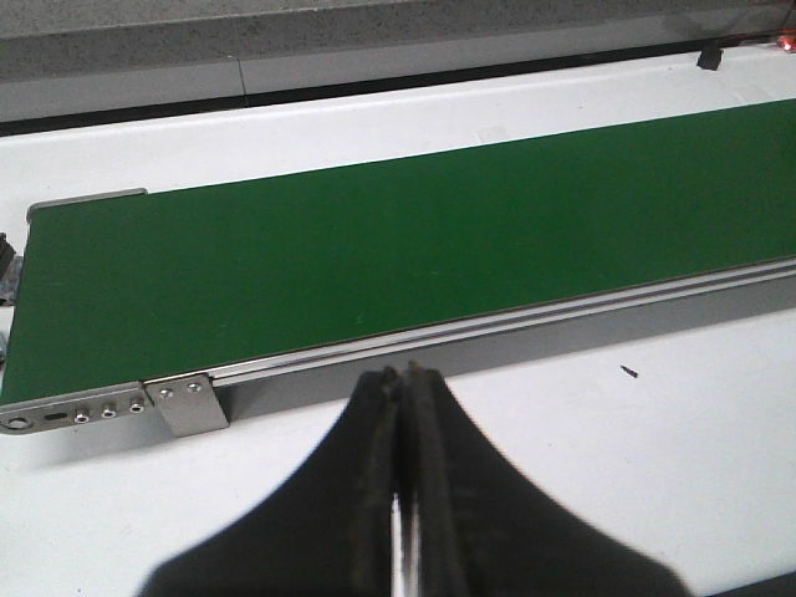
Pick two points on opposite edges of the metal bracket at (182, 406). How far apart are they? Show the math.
Physical span ≈ 3.3 cm
Opposite edges: (159, 411), (216, 399)
Apparent span = √((216 − 159)² + (411 − 399)²) = 58 px
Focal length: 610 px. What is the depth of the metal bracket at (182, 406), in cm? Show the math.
Depth = focal length × physical span ÷ apparent span = 610 × 3.3 ÷ 58 = 34.7 cm
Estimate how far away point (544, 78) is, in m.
0.637
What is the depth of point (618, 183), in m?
0.441
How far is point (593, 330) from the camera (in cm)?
44.8
